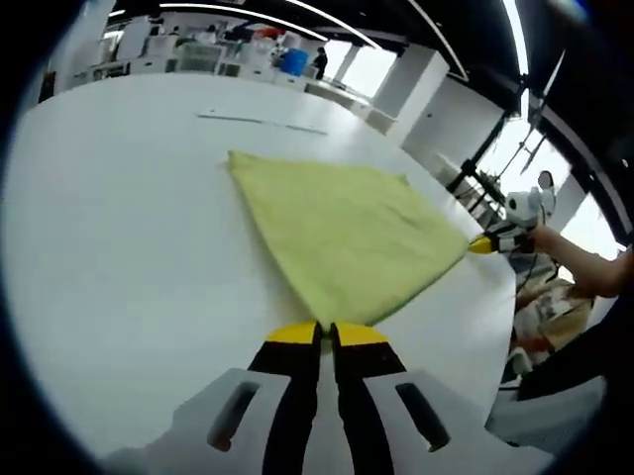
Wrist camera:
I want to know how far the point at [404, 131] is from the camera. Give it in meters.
Close to 3.967 m.
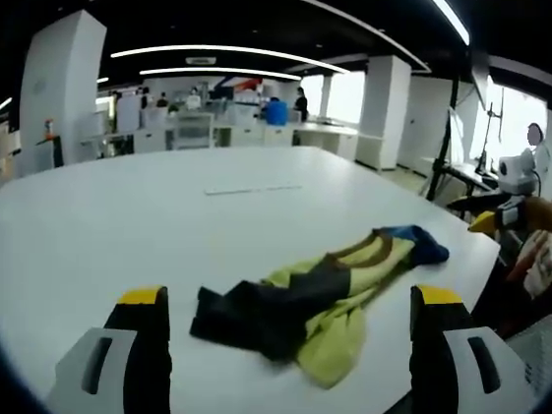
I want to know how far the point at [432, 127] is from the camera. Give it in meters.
Close to 3.565 m.
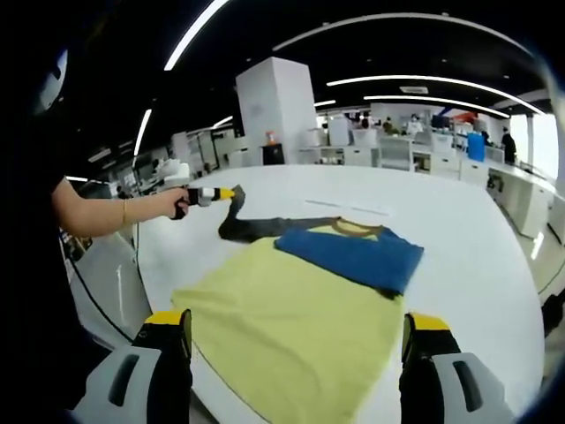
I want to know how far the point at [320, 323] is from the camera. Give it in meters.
Close to 0.232 m.
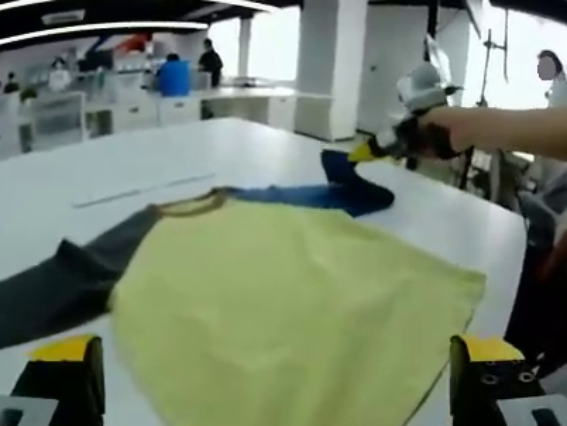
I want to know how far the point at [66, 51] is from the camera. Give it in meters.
Close to 4.444 m.
